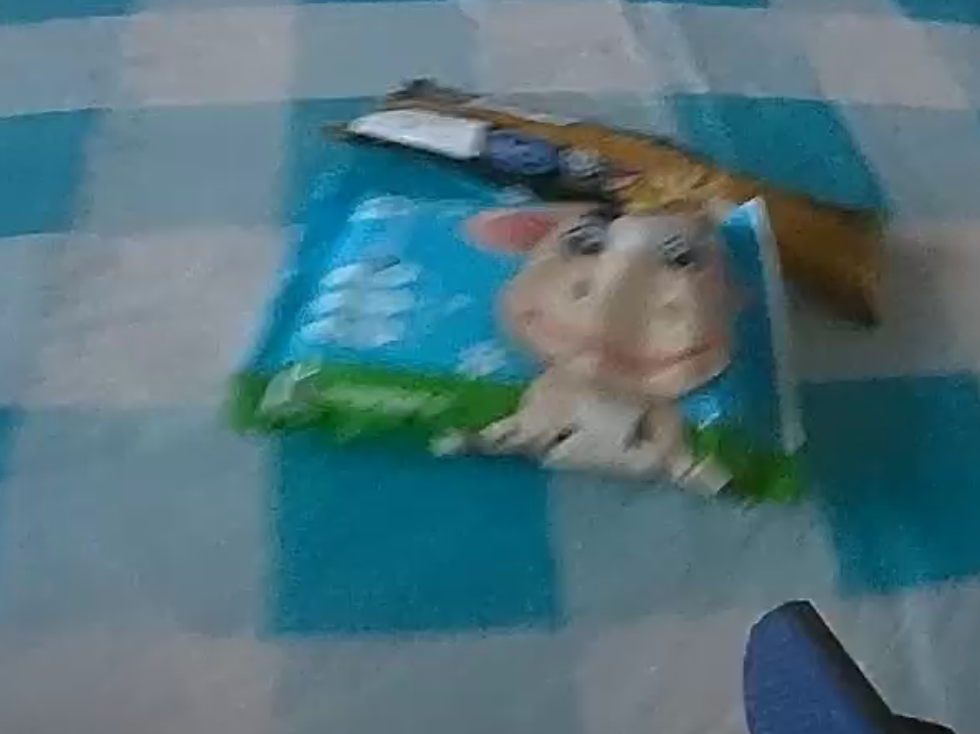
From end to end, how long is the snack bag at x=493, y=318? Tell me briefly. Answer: The physical length of the snack bag at x=493, y=318 comes to roughly 0.110 metres.
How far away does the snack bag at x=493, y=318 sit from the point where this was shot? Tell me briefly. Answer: In camera coordinates, the snack bag at x=493, y=318 has a depth of 0.199 metres.
